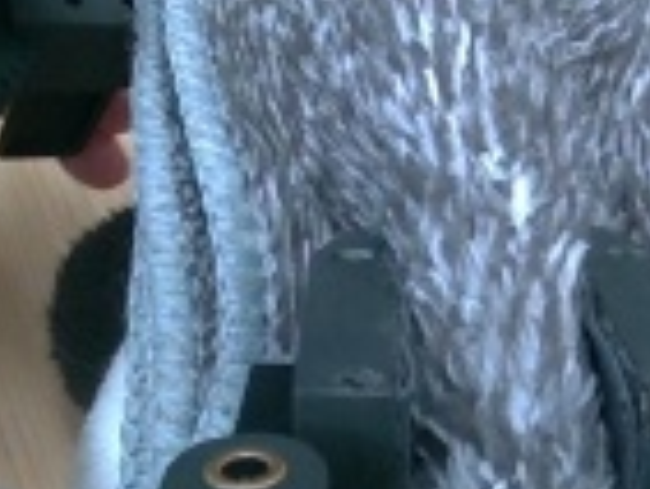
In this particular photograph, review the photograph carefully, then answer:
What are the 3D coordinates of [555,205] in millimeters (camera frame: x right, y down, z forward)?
(24, -4, 100)

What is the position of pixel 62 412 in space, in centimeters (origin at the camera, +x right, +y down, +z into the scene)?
(-6.0, 3.9, 23.5)

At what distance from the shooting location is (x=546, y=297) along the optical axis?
9.1 cm

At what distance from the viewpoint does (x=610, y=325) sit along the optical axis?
0.276 feet

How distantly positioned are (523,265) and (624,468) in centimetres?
2.2

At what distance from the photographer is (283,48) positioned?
0.125 m

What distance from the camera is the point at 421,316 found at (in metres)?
0.092

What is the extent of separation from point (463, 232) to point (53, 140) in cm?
13.5

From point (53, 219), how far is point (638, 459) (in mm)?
210

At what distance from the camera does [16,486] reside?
0.228 meters

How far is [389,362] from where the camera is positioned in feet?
0.256

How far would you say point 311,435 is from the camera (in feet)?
0.249

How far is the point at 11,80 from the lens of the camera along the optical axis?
0.572 feet

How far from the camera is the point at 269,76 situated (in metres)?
0.122

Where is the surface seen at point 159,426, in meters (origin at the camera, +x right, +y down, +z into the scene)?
(-0.017, 0.019, 0.107)
